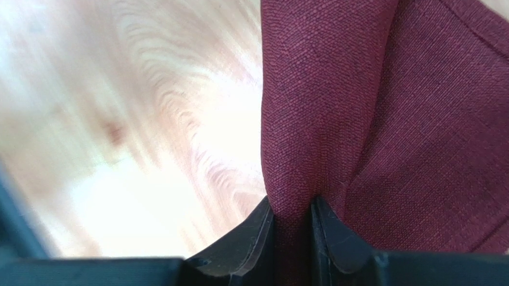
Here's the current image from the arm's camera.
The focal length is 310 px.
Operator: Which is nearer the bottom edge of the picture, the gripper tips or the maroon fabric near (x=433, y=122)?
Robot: The gripper tips
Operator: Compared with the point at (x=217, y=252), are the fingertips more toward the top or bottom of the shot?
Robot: Top
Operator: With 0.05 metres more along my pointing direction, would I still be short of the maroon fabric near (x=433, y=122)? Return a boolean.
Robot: False
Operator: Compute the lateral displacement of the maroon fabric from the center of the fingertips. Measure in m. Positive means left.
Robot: -0.063
